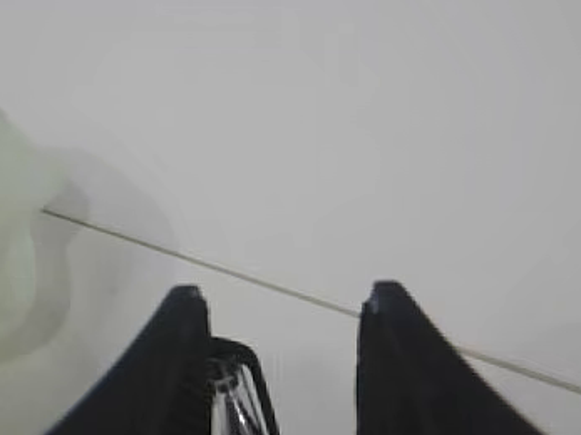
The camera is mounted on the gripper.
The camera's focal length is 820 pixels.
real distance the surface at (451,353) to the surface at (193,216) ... 32.5 cm
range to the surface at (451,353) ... 9.7 cm
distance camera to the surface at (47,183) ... 36.4 cm
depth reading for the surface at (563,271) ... 38.1 cm
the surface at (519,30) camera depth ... 52.8 cm
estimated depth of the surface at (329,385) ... 34.2 cm
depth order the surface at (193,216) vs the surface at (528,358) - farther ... the surface at (193,216)
